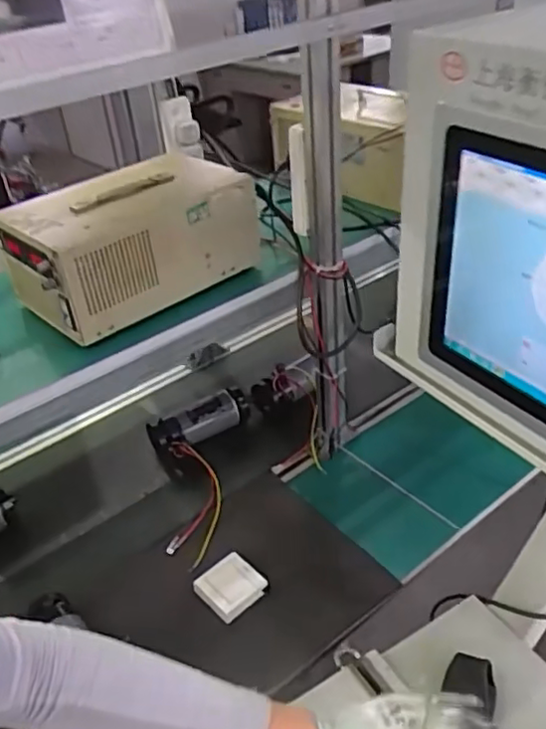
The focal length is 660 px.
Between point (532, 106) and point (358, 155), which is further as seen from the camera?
point (358, 155)

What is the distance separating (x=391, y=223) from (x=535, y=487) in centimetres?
63.3

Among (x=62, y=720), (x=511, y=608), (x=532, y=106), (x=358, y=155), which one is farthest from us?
(x=358, y=155)

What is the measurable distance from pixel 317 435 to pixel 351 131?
1.794 feet

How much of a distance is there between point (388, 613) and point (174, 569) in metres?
0.556

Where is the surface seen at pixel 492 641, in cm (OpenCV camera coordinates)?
(29.6, 37.4, 87.2)

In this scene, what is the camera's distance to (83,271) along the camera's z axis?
84.6 cm

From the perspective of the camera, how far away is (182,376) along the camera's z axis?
146.4cm

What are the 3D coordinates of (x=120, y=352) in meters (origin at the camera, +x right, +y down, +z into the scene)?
(-0.204, -0.016, 0.877)

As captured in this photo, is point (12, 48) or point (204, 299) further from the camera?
point (204, 299)

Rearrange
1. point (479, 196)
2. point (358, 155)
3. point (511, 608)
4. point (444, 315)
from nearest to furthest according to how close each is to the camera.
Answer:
point (479, 196) → point (444, 315) → point (511, 608) → point (358, 155)

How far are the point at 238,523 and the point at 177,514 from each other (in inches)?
4.34

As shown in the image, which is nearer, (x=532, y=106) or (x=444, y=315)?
(x=532, y=106)

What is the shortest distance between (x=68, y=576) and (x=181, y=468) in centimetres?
29.1

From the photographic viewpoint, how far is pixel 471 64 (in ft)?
1.912

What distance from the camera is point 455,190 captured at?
683mm

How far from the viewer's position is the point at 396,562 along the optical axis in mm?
1057

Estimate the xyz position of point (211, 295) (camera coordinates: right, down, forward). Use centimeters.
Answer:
(-9.3, -10.3, 99.1)

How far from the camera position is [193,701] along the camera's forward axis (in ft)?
1.709

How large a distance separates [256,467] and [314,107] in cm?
65.1

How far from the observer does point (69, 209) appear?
2.904 ft

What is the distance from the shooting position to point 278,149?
4.281 feet

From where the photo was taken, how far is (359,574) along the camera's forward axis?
100.6 cm
